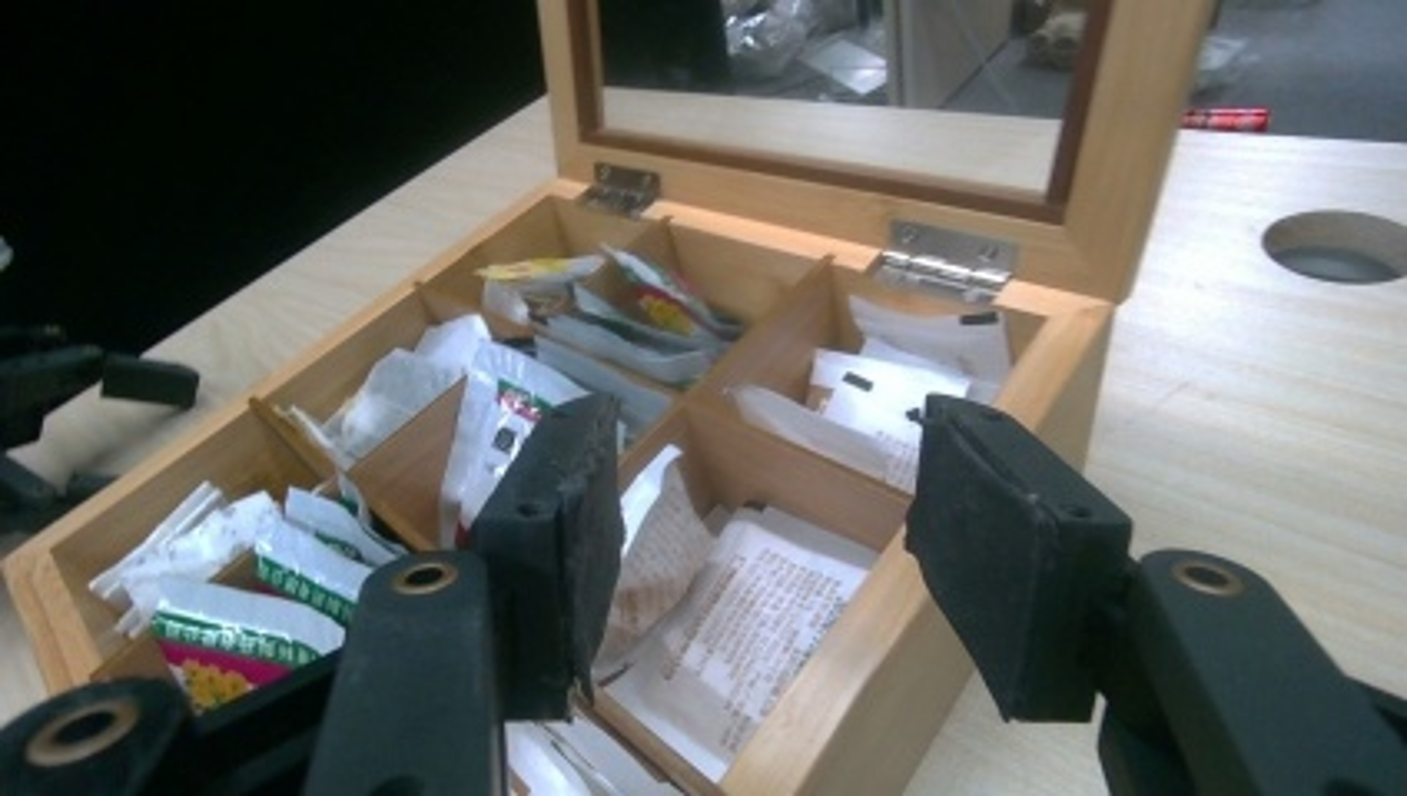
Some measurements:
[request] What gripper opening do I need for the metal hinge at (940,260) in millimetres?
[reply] 18 mm
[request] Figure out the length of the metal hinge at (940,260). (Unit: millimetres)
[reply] 37 mm
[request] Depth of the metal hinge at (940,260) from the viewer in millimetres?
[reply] 208 mm
